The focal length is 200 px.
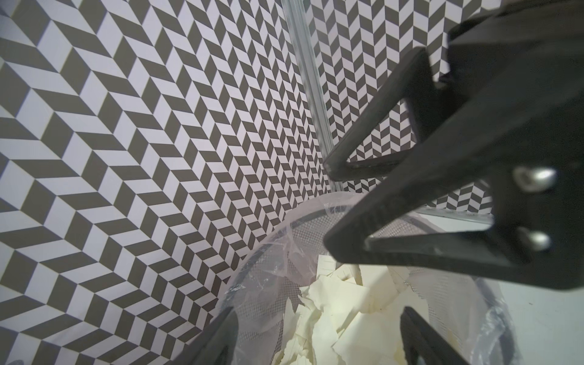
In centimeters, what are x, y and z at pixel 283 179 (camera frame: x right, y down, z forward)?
(-5.6, -3.3, 48.1)

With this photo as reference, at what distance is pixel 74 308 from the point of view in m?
0.224

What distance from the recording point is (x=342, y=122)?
55.4 cm

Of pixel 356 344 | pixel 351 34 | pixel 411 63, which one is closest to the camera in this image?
pixel 411 63

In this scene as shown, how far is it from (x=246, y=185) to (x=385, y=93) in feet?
1.062

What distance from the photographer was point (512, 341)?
12.8cm

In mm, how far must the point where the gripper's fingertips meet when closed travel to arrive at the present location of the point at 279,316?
184

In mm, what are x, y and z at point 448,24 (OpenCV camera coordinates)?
(240, -276, 352)

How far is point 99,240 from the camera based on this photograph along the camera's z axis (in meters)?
0.233

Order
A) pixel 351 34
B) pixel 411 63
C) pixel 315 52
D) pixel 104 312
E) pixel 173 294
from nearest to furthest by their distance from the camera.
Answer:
1. pixel 411 63
2. pixel 104 312
3. pixel 173 294
4. pixel 351 34
5. pixel 315 52

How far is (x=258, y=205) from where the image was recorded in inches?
16.79

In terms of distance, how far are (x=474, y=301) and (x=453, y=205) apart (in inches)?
18.43

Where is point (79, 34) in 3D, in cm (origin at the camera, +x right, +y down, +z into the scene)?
(-22.4, -14.7, 20.0)

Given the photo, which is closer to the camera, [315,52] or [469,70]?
[469,70]

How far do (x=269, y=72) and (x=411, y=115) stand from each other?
363 millimetres

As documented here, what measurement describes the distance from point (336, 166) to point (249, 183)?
0.290 metres

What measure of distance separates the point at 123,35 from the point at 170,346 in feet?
1.282

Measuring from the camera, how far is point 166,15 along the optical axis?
0.254m

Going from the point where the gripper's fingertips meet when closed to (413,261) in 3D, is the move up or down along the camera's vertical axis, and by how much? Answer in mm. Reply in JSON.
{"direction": "up", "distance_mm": 25}

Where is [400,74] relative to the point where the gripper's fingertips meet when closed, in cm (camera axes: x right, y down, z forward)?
(5.0, -11.2, 1.7)

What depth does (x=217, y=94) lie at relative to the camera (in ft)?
1.055

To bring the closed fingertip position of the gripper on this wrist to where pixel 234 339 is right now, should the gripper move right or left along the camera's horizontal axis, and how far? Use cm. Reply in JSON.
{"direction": "left", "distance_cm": 3.2}

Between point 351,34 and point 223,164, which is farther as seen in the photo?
point 351,34

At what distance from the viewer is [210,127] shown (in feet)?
1.045

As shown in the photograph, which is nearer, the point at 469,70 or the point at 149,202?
the point at 469,70

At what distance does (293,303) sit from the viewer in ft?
0.857

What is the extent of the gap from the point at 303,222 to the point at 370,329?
0.442 feet
